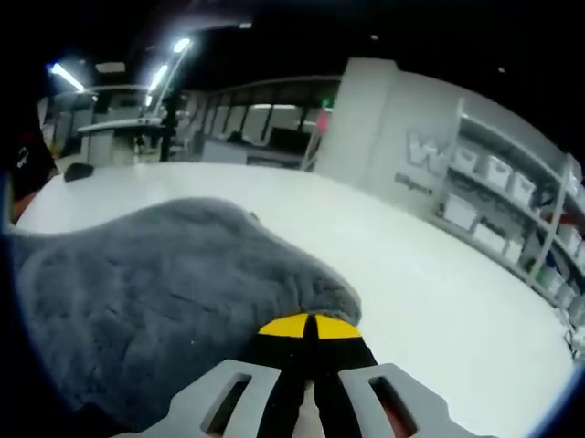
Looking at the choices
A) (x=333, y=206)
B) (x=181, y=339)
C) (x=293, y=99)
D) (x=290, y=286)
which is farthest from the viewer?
(x=293, y=99)

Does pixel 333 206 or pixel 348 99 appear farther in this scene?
pixel 348 99

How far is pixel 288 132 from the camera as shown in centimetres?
306.4

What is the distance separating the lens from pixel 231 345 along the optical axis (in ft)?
0.292

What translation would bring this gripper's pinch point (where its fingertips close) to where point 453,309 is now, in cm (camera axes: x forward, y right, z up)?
(5.0, 18.0, -5.0)

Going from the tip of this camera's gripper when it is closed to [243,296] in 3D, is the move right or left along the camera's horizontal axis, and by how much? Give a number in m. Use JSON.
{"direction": "left", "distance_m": 0.049}

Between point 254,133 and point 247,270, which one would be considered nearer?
point 247,270

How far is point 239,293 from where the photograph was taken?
11.4 centimetres

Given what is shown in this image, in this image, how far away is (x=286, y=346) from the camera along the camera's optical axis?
0.238 feet

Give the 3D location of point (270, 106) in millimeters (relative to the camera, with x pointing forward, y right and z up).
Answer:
(3712, -768, 2731)

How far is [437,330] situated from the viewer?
5.52 inches

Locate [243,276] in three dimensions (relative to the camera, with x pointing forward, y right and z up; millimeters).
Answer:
(123, -40, -33)

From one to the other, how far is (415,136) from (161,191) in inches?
103.25

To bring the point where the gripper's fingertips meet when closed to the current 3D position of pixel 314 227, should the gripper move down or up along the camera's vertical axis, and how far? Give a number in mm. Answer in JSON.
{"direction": "up", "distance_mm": 55}

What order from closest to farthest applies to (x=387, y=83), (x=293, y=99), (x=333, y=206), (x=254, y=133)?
1. (x=333, y=206)
2. (x=387, y=83)
3. (x=293, y=99)
4. (x=254, y=133)

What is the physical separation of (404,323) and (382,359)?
54mm

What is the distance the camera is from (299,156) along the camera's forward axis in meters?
2.550

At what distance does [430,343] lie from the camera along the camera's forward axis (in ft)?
0.408

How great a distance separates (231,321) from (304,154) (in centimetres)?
269.4

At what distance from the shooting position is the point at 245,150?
1.919 meters

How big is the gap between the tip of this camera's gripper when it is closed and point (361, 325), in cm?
4.1

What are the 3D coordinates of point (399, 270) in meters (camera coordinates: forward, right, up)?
(0.245, 0.134, -0.060)

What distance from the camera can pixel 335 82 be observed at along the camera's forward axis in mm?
2791

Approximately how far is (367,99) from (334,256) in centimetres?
261.8

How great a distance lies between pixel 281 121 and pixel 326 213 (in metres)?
3.969

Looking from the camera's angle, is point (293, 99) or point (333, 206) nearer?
point (333, 206)

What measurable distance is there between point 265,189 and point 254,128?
4411mm
